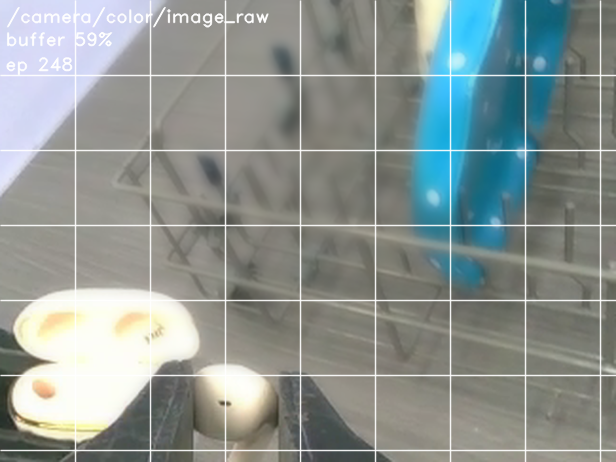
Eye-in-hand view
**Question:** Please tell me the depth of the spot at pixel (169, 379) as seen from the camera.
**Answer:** approximately 13.5 cm

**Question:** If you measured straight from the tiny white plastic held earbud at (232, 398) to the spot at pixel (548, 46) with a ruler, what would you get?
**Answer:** approximately 37.5 cm

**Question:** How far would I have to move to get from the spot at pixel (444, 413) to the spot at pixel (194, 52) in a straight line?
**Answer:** approximately 47.4 cm

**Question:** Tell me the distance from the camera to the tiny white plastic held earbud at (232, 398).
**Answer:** approximately 14.3 cm

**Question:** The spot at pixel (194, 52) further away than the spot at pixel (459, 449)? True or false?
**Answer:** true

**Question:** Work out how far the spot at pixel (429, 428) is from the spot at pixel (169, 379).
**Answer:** approximately 32.6 cm

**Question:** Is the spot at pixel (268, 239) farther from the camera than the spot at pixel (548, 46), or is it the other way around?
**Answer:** the spot at pixel (268, 239)

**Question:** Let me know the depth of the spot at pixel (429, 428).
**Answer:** approximately 43.4 cm

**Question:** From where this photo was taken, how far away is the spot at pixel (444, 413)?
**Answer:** approximately 43.8 cm

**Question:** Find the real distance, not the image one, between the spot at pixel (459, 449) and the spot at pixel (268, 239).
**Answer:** approximately 22.1 cm

